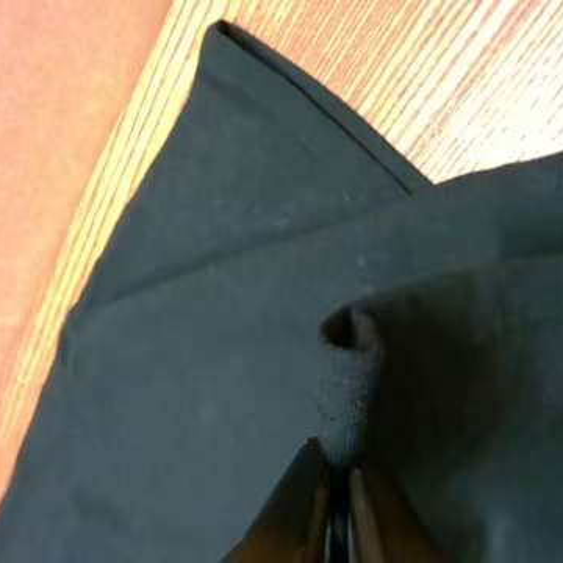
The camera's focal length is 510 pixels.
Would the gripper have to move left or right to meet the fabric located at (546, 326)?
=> That's right.
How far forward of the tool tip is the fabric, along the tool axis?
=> About 8.2 cm, forward only.
